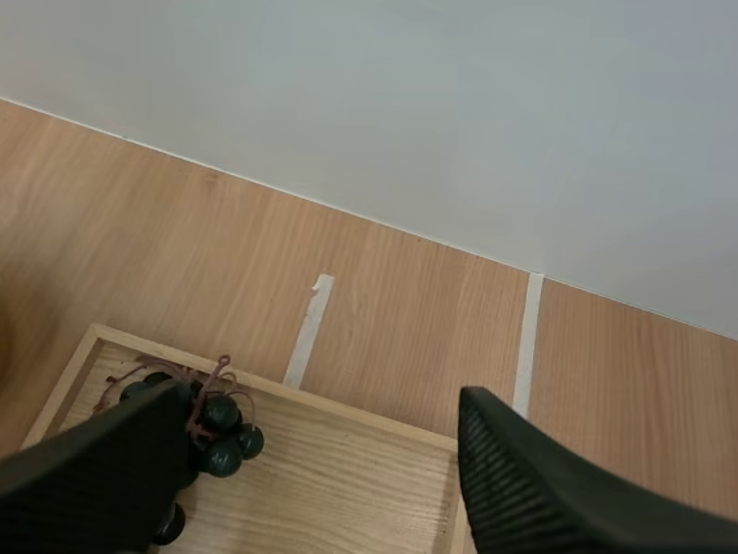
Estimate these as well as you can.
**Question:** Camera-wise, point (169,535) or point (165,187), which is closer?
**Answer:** point (169,535)

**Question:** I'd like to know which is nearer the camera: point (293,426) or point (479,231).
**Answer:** point (293,426)

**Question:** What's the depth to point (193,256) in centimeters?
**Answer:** 37.1

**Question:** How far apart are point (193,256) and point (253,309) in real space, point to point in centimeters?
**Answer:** 6.0

